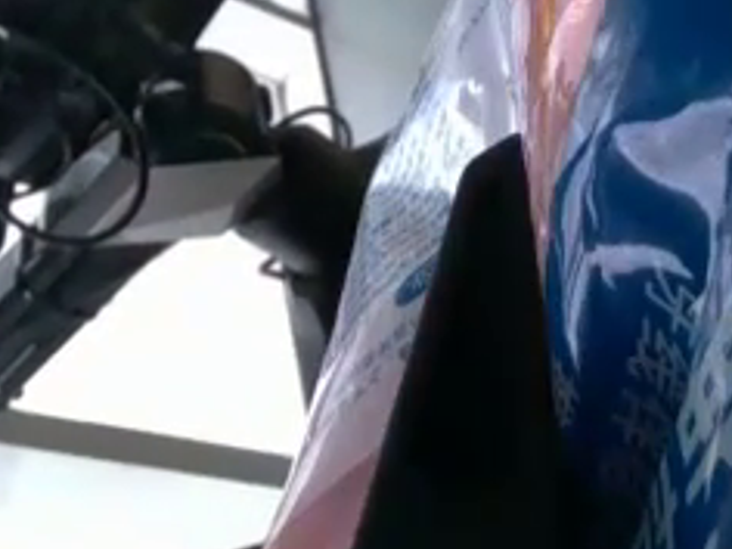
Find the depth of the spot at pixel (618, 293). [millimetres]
77
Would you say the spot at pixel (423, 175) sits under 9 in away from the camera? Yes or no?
yes
